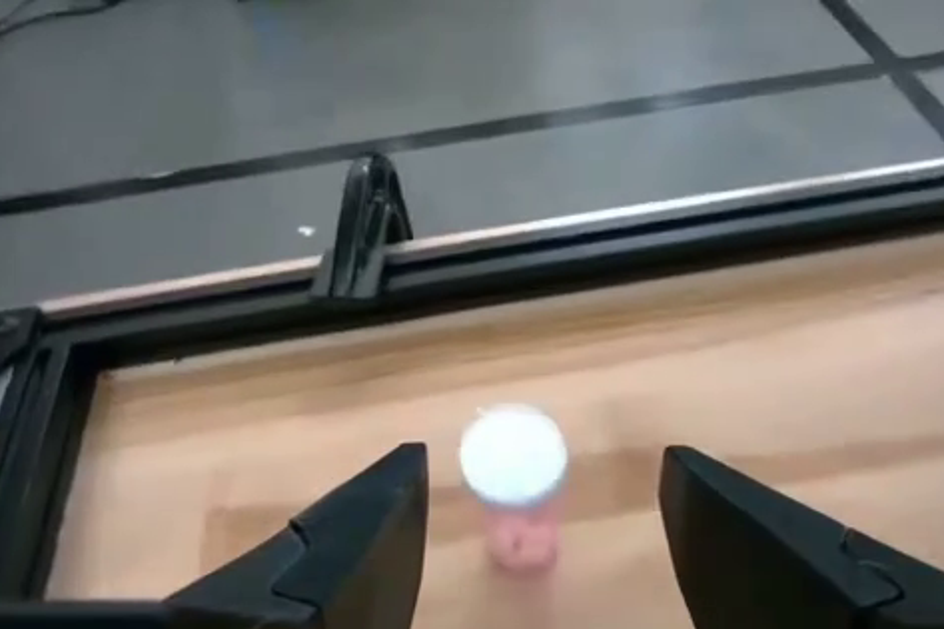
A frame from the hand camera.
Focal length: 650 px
Taking the white cap located at column 513, row 480 as the fixed target, in which direction, right or left, must the black metal frame rail located at column 655, row 216 travel within the frame?
Answer: left
On the screen, to get to the black metal frame rail located at column 655, row 216, which vertical direction does the white cap located at column 513, row 480 need to take?
Answer: up
Is the black metal frame rail located at column 655, row 216 farther from the camera or closer to it than the white cap located at column 513, row 480?
Answer: farther
